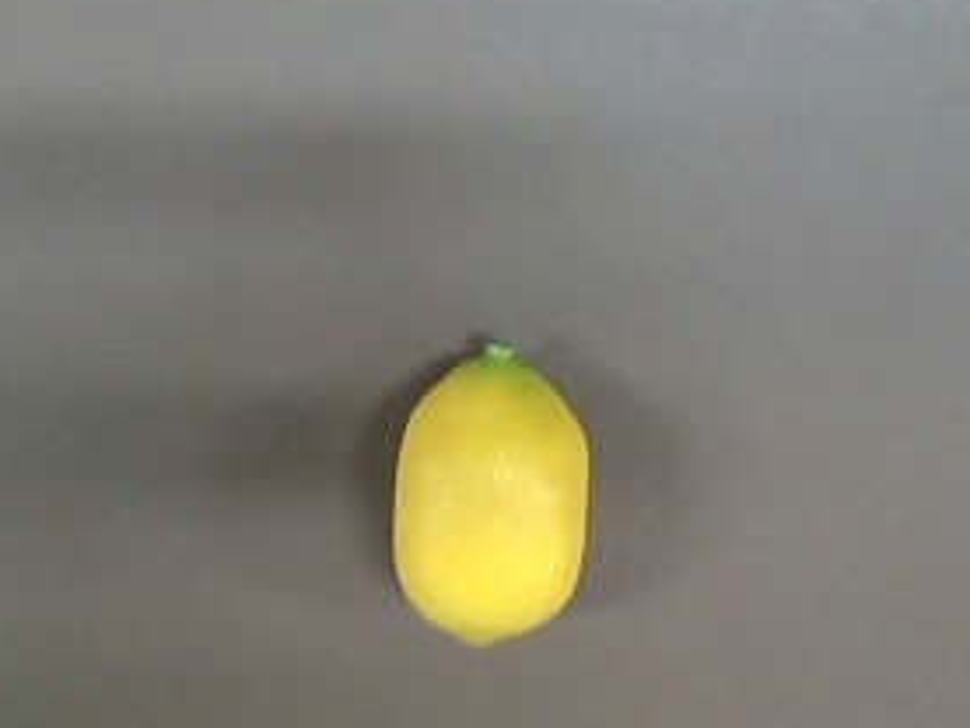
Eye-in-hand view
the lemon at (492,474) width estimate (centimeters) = 6
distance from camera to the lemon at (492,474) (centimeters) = 40
